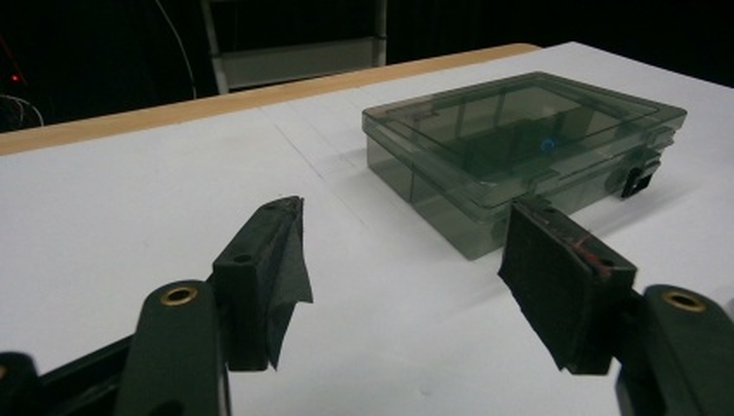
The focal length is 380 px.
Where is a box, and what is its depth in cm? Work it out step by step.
Position in the image: (535, 134)
Edges: (393, 189), (679, 127)
Span in the image = √((679 − 393)² + (189 − 127)²) = 293 px
Physical span ≈ 21.1 cm
Depth = focal length × physical span ÷ span in the image = 380 × 21.1 ÷ 293 = 27.4 cm
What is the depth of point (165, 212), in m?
0.26
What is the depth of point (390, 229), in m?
0.25
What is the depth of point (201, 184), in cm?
28.5
